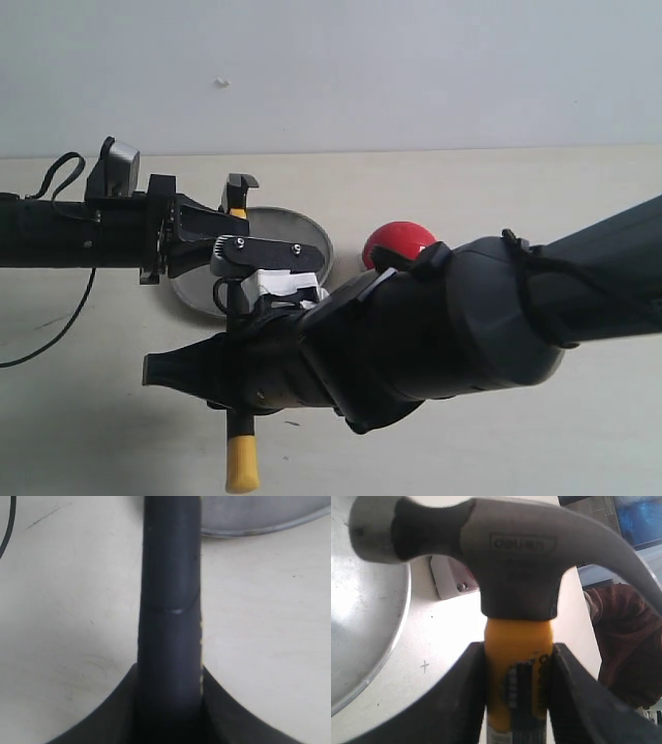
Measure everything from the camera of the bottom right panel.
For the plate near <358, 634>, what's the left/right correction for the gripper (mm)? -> For the plate near <358, 634>: 102 mm to the left.
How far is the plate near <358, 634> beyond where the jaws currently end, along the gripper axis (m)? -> 0.07 m ahead.
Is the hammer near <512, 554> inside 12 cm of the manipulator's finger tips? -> Yes
